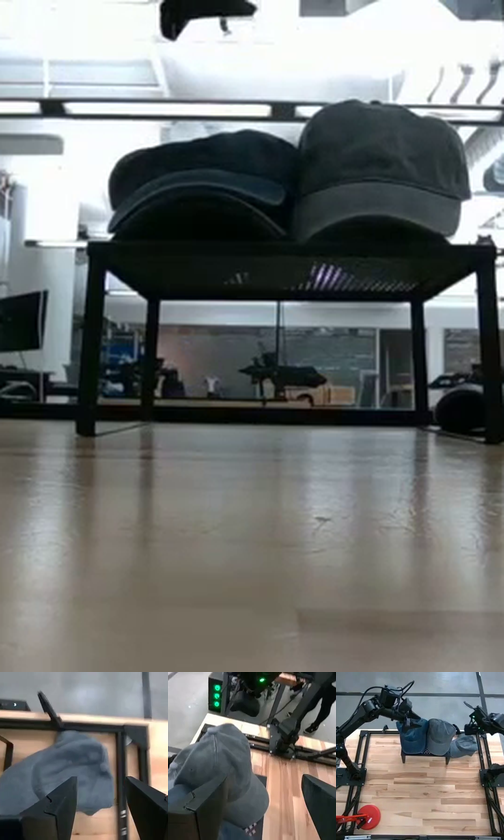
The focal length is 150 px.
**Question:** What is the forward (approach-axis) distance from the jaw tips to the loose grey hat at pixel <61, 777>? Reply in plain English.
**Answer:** Around 168 mm forward.

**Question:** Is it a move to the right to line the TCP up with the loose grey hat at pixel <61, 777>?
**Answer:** Nope

